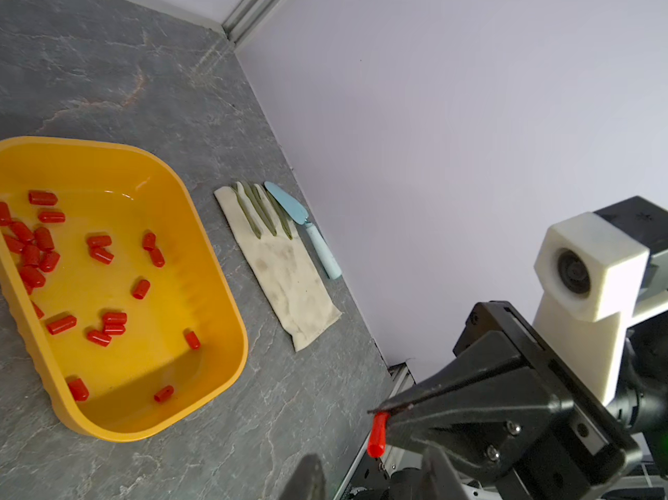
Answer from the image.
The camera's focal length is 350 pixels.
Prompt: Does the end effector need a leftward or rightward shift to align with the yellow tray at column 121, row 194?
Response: Left

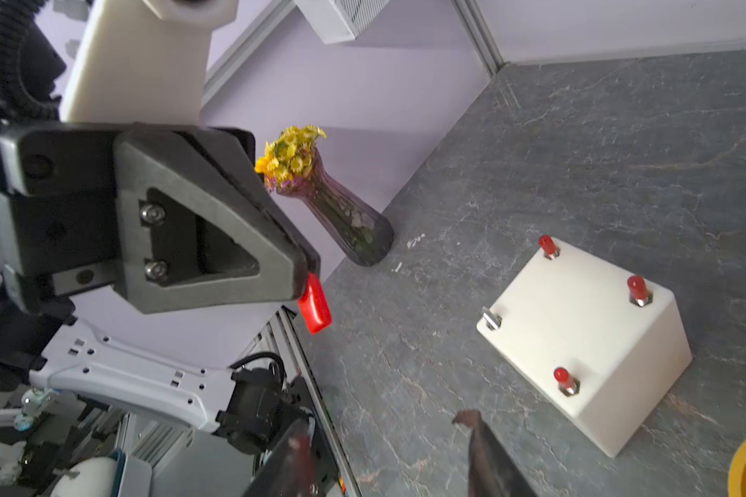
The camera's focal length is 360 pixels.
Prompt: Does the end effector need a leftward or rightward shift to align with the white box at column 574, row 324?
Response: Right

